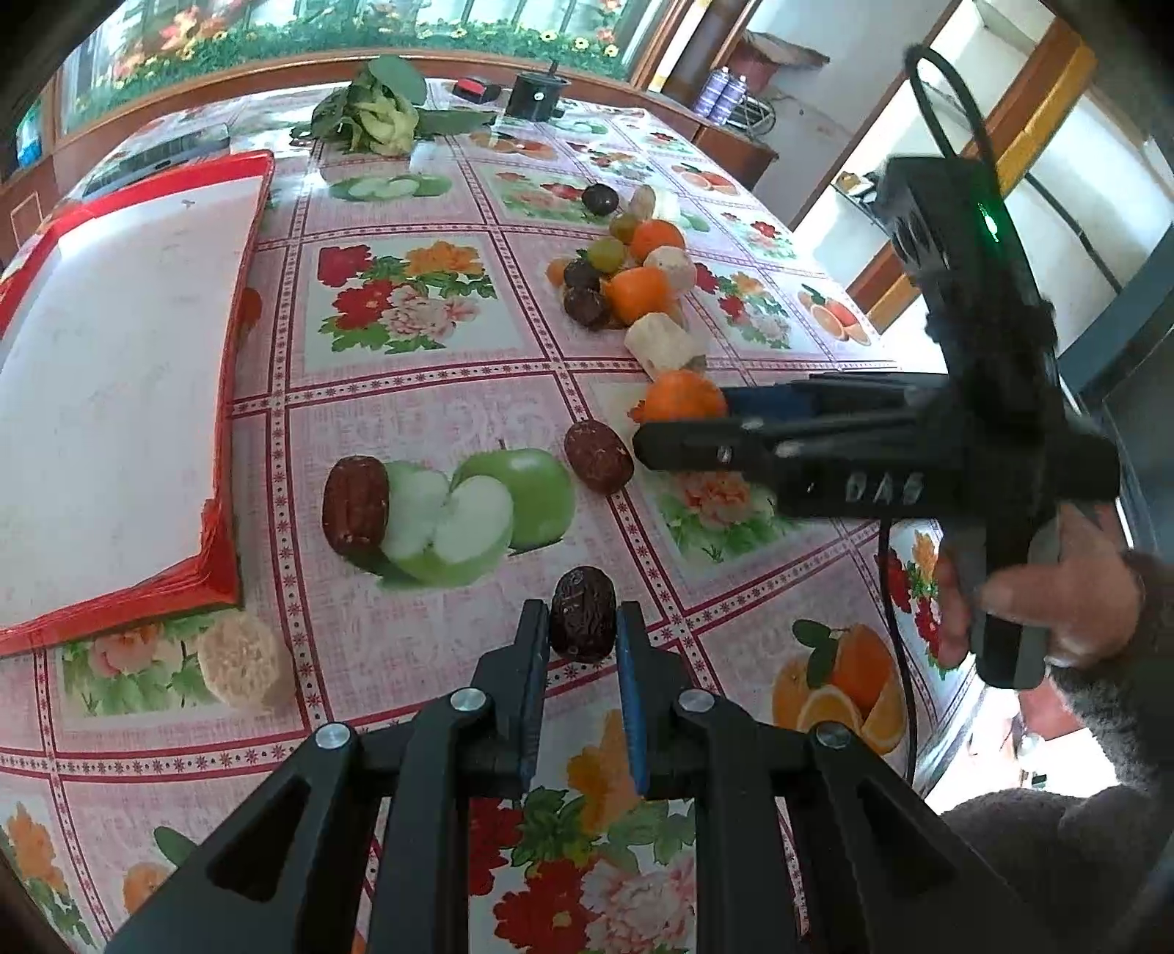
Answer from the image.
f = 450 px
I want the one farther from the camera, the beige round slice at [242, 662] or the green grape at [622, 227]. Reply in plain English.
The green grape is further.
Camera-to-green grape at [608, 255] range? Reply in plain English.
245 mm or so.
